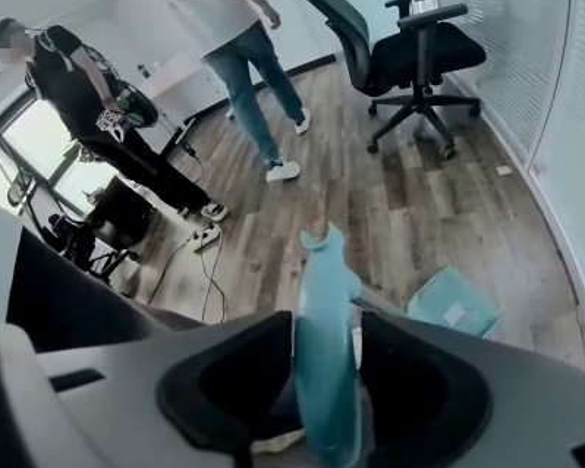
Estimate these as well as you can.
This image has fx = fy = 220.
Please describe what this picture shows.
A gripper holds a light blue object above a wood-patterned floor in an office-like room, with people and office furniture in the background.
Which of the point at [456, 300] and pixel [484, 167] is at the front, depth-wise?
the point at [456, 300]
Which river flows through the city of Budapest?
The Danube
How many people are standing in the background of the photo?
Two people are standing in the background.
